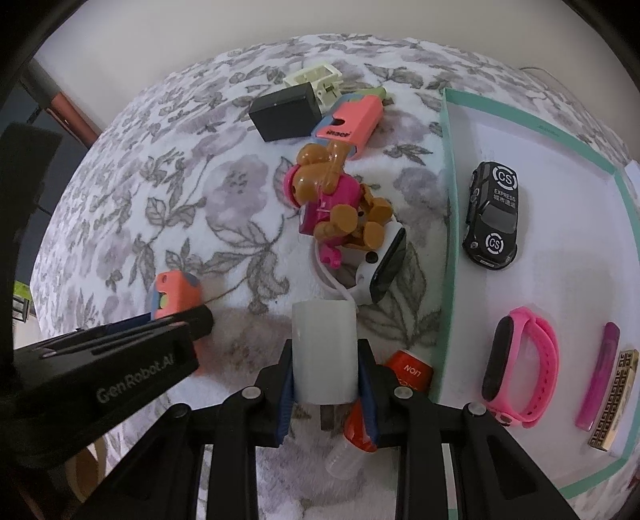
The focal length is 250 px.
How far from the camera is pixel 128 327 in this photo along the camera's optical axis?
0.392 feet

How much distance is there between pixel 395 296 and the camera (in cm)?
13.4

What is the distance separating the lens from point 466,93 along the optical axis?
134 mm

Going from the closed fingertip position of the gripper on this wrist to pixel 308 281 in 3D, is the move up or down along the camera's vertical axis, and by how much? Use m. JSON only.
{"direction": "up", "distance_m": 0.037}

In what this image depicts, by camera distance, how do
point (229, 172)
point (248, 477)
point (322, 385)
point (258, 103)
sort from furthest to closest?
point (229, 172) → point (258, 103) → point (322, 385) → point (248, 477)

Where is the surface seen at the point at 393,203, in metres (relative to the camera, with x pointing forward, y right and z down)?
(0.150, 0.045, -0.051)

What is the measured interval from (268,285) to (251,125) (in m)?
0.17

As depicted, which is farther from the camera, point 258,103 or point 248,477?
point 258,103

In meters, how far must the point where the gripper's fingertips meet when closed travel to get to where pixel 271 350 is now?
0.03

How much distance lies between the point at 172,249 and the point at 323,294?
13.3cm

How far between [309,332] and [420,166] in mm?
142

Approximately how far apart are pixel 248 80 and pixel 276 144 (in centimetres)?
18.3

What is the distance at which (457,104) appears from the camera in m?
0.15

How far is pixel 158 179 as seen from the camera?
0.21 metres

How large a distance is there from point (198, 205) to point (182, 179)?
53mm

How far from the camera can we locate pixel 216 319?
0.15m

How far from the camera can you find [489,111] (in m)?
0.14

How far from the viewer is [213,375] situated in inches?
5.45

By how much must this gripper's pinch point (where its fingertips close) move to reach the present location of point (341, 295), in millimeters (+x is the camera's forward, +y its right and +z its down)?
(-13, 7, -30)

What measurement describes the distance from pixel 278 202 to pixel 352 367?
0.12 m

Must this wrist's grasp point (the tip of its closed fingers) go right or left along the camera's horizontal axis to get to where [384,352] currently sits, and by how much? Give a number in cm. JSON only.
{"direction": "right", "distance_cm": 3.1}

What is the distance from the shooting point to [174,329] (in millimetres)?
72

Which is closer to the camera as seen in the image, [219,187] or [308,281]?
[308,281]

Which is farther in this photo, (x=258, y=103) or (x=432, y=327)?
(x=258, y=103)

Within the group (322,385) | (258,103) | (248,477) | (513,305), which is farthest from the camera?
(258,103)

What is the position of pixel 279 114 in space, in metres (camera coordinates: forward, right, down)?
(0.159, -0.036, -0.132)

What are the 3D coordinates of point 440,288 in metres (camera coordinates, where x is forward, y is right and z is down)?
(0.130, 0.066, 0.003)
